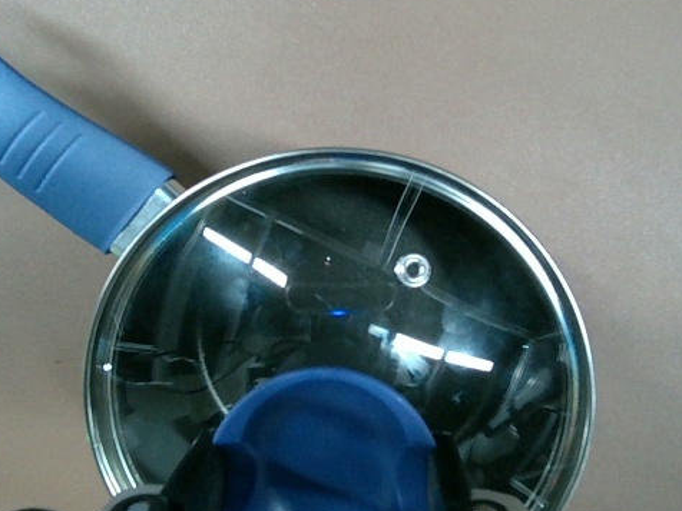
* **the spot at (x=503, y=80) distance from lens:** 9.9 inches
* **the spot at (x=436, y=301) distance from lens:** 7.4 inches
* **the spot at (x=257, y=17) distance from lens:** 10.1 inches
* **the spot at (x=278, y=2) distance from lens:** 10.0 inches
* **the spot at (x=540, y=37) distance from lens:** 9.8 inches
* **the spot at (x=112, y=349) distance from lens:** 7.6 inches
